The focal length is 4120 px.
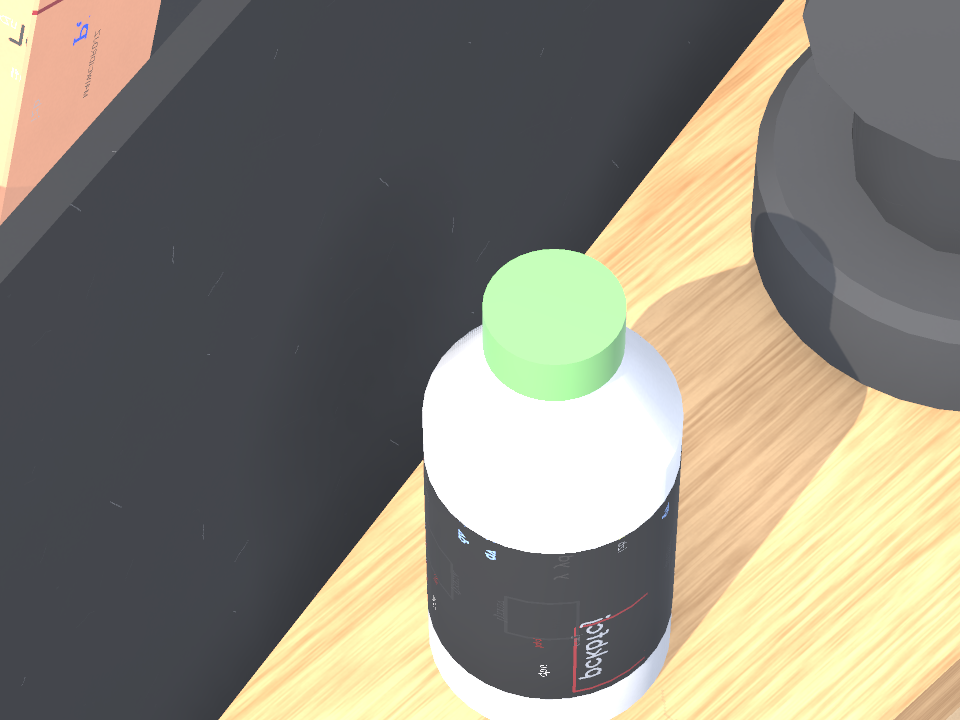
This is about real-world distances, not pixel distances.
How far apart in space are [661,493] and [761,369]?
0.123 meters

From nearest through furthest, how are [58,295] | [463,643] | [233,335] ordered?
[58,295] < [233,335] < [463,643]

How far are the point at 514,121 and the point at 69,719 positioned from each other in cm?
17.5

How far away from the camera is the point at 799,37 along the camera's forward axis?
1.062 m

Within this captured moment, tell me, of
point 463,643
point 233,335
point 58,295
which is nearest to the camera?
point 58,295

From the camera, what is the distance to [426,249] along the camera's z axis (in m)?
0.924

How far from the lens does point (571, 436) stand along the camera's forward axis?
86.3cm

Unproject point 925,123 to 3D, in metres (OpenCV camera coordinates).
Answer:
(0.099, -0.053, 0.920)

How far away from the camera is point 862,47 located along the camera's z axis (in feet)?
2.965

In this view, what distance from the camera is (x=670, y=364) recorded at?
1002 mm

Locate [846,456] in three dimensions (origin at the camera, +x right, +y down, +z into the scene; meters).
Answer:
(0.088, 0.023, 0.986)

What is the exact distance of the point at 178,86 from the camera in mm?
771

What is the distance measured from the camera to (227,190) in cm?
81.2

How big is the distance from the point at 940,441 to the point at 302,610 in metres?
0.159

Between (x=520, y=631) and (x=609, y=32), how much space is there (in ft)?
0.490

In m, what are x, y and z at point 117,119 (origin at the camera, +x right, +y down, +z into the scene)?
(-0.067, -0.045, 0.765)

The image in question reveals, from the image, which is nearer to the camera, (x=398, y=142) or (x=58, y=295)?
(x=58, y=295)

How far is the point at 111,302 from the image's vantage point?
788 mm

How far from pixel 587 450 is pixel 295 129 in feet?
0.315

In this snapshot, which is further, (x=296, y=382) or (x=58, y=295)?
(x=296, y=382)

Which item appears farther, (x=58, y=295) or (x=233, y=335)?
(x=233, y=335)

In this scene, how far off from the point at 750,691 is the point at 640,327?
10.6 centimetres

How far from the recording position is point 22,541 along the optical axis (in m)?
0.803
